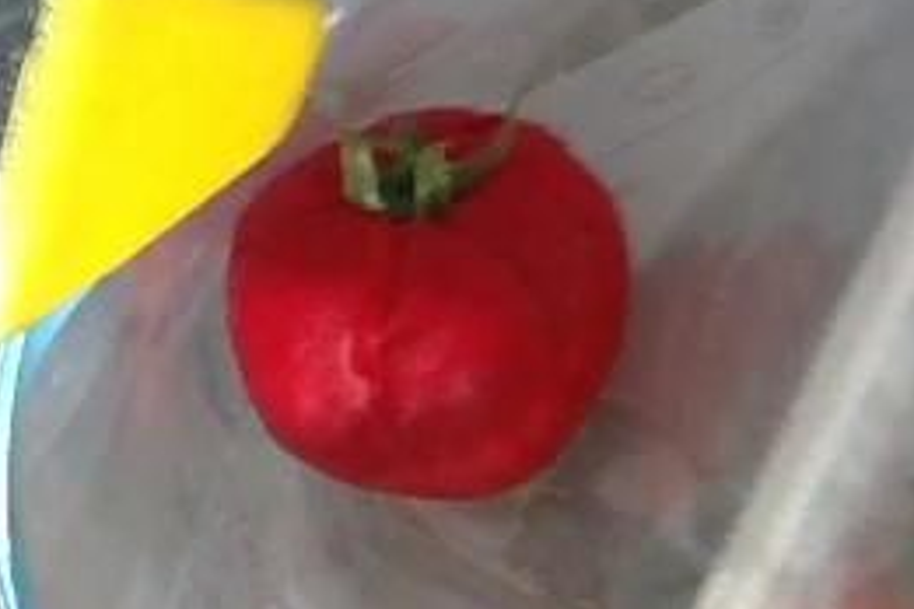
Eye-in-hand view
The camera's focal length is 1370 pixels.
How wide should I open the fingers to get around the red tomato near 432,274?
around 7.0 centimetres

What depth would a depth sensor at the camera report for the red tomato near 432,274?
around 22.5 centimetres

